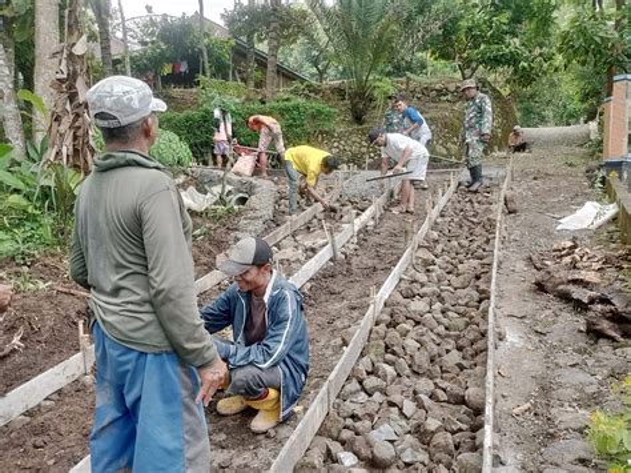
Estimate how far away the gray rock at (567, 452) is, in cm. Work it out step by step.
Edges: (542, 454), (591, 450)
Physical size ≈ 26.0 cm
Size in pixels = √((591 - 542)² + (454 - 450)²) = 49 px
Focal length ≈ 600 px
Distance from the camera = focal length × physical size / size in pixels = 600 × 26.0 / 49 = 318.4 cm
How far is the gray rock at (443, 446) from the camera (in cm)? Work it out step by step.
Edges: (444, 431), (444, 454)
Physical size ≈ 12.2 cm
Size in pixels = 454 - 431 = 23 px
Distance from the camera = focal length × physical size / size in pixels = 600 × 12.2 / 23 = 318.3 cm
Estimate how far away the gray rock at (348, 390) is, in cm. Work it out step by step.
Edges: (338, 397), (360, 384)
Physical size ≈ 15.4 cm
Size in pixels = √((360 - 338)² + (397 - 384)²) = 26 px
Distance from the camera = focal length × physical size / size in pixels = 600 × 15.4 / 26 = 355.4 cm
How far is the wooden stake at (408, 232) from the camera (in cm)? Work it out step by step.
Edges: (408, 220), (408, 246)
Physical size ≈ 27.8 cm
Size in pixels = 246 - 220 = 26 px
Distance from the camera = focal length × physical size / size in pixels = 600 × 27.8 / 26 = 641.5 cm
